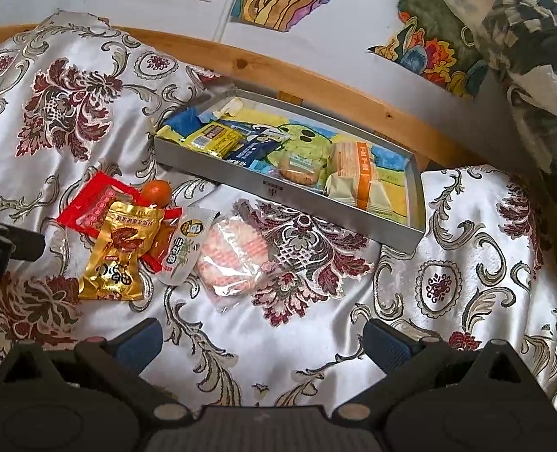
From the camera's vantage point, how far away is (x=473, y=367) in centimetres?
6.5

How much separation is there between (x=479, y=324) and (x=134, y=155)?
1.493 feet

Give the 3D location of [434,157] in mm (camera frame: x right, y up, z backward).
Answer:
(295, 133, -532)

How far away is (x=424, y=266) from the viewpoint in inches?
13.88

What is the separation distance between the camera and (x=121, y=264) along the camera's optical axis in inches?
10.24

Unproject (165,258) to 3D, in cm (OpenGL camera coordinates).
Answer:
(-10.7, -3.1, -28.3)

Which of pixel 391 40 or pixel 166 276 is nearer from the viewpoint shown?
pixel 166 276

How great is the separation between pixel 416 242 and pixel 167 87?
42.1 centimetres

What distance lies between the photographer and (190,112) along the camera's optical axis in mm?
440

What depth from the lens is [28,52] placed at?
11.90 inches

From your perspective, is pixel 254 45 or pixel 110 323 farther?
pixel 254 45

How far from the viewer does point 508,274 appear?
0.28 m

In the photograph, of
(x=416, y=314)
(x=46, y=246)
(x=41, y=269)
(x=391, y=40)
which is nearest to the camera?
(x=41, y=269)

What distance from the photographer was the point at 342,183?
0.36 m

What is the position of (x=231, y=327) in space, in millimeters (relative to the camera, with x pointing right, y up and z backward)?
(-41, -91, -267)

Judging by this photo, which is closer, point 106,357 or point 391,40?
point 106,357

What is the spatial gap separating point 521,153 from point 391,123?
33.7cm

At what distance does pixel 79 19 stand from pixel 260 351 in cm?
58.9

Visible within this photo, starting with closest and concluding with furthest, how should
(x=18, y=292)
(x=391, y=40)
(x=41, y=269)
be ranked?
(x=18, y=292)
(x=41, y=269)
(x=391, y=40)

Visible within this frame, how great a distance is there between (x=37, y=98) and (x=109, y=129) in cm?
11.9

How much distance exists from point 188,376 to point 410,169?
1.537 ft

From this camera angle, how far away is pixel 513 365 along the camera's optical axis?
0.201 feet

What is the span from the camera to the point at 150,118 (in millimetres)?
405
